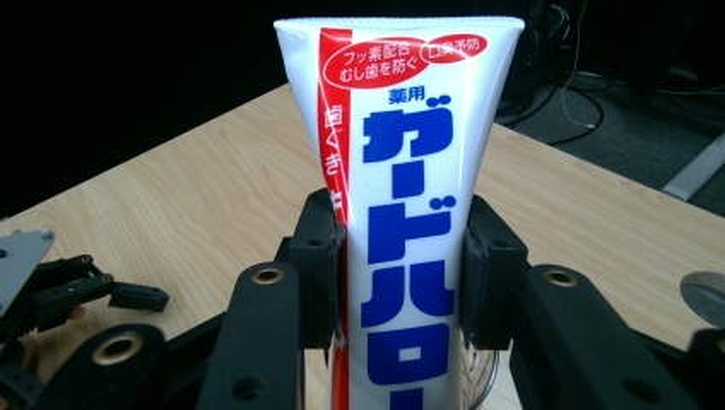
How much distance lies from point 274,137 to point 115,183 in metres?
0.195

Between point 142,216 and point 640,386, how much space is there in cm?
44.1

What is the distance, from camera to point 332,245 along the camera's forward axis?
0.078 meters

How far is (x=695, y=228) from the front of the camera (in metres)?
0.306

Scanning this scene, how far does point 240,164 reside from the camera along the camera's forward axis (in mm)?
438

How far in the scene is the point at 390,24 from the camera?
0.257ft

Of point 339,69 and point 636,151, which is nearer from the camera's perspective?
point 339,69

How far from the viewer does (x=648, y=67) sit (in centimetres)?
129.4

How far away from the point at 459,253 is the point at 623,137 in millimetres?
1631

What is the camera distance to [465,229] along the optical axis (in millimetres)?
86

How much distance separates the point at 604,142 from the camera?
1374 millimetres

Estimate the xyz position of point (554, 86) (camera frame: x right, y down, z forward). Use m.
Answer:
(0.864, -0.531, 1.654)

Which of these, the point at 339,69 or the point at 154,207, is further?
the point at 154,207

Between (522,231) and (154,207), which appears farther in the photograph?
(154,207)

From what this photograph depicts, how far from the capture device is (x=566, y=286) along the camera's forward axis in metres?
0.069

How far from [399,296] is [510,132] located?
39.0cm

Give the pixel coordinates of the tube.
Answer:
(402, 154)

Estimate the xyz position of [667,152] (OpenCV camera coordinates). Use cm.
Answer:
(107.7, -18.3, 129.8)
